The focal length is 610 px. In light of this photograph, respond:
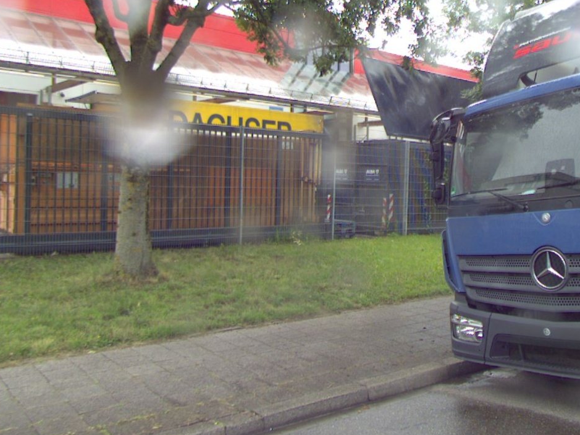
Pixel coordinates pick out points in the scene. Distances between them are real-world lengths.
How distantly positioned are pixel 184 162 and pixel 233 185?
1161mm

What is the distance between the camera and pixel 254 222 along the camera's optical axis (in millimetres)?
13808

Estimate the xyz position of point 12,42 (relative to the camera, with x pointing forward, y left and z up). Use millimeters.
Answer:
(23431, 10361, 6305)

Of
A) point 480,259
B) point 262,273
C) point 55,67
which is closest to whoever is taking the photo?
point 480,259

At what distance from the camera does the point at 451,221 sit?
204 inches

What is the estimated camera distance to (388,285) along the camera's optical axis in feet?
29.9

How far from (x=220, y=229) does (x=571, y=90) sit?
9.15 metres

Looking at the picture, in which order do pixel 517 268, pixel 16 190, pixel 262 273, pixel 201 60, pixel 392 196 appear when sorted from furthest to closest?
pixel 201 60
pixel 392 196
pixel 16 190
pixel 262 273
pixel 517 268

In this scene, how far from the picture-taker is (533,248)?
4.47 m

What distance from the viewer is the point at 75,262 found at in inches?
393

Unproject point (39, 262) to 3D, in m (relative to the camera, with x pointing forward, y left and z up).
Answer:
(9.91, 3.91, -0.67)

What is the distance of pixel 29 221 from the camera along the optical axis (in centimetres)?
1069

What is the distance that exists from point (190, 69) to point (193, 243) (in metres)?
16.8

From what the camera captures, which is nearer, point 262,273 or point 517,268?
point 517,268

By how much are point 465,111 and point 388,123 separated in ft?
37.3

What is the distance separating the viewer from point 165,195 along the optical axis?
41.4 ft

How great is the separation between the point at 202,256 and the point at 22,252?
3.09 metres

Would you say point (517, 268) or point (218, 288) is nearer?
point (517, 268)

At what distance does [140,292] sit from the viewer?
7.83 meters

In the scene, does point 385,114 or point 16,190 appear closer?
point 16,190

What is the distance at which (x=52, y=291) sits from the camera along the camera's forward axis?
7803 millimetres

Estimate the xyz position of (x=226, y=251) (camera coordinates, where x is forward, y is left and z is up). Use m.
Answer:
(11.87, 1.20, -0.62)

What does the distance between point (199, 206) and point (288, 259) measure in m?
2.80
